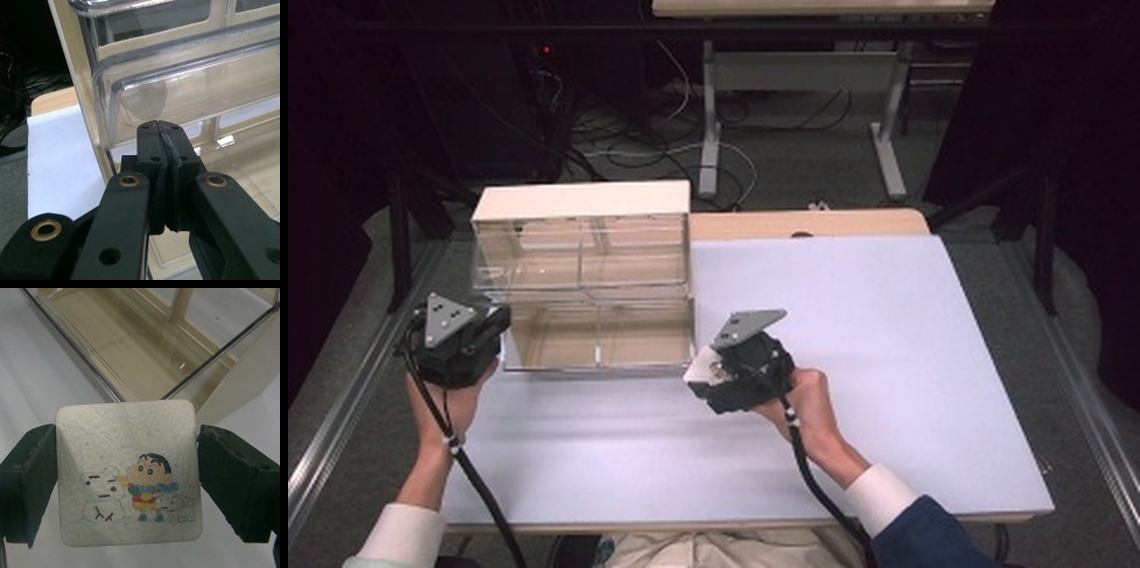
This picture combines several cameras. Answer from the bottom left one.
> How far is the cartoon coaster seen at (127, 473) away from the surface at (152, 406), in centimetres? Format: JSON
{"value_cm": 2.5}
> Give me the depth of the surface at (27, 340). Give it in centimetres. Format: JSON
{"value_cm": 26.8}
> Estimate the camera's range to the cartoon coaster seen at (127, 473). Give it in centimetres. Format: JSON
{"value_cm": 8.5}
